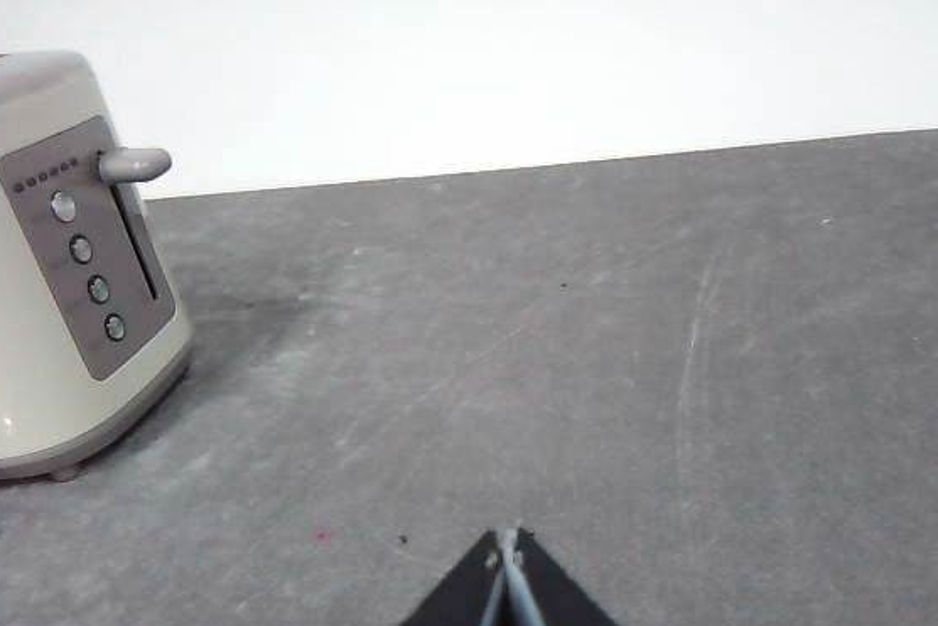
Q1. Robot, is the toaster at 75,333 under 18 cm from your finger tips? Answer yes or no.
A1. No

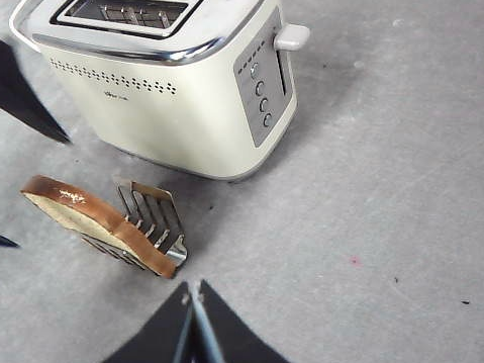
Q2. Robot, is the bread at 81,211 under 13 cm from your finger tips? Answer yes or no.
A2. No

